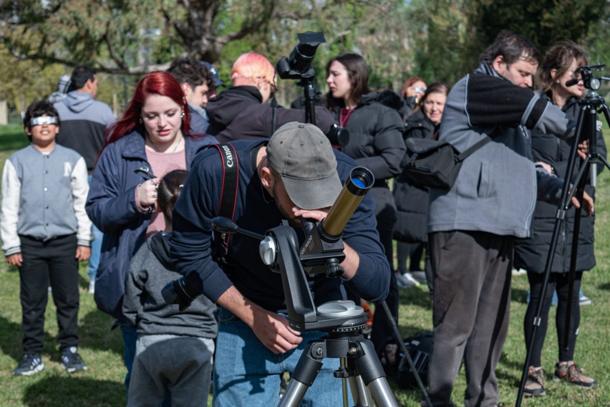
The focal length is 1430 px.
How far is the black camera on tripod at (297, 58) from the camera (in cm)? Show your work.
Opposite edges: (322, 32), (280, 78)
True span ≈ 33.1 cm
Span in pixels = √((322 - 280)² + (78 - 32)²) = 62 px
Distance from the camera = focal length × true span / span in pixels = 1430 × 33.1 / 62 = 763.4 cm
